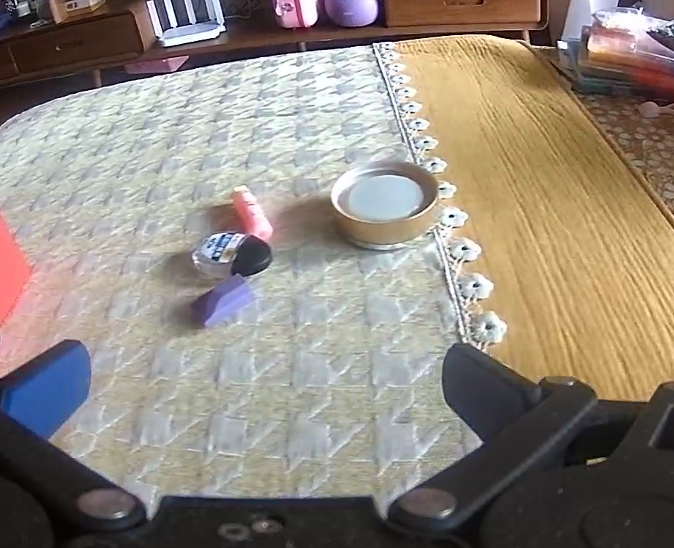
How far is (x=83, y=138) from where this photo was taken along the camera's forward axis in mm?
551

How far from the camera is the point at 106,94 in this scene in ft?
2.003

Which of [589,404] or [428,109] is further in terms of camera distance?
[428,109]

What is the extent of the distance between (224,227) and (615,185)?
12.11 inches

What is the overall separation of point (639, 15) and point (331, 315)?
0.503 metres

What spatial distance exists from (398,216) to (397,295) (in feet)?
0.186

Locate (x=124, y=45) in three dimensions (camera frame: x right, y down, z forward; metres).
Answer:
(-0.729, -0.789, 1.668)

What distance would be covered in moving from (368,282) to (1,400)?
275mm

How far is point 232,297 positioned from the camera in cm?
32.8

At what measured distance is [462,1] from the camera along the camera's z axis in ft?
4.839

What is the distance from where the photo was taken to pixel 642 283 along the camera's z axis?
31.2cm

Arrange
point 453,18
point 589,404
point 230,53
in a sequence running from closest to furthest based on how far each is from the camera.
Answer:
point 589,404 < point 453,18 < point 230,53

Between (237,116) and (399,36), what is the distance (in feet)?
4.061

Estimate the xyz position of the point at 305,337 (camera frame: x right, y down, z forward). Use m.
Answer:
(-0.018, 0.037, 0.317)

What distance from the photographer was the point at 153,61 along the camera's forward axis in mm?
1886

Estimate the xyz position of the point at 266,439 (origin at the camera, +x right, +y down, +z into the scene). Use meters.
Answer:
(-0.034, 0.085, 0.269)

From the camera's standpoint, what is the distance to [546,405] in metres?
0.084

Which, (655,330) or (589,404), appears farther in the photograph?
(655,330)

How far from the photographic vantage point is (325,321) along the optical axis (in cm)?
32.4

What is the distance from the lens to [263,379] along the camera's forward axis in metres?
0.297

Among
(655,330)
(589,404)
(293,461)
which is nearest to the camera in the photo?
(589,404)

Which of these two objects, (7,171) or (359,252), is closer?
(359,252)

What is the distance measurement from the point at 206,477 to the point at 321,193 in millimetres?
240
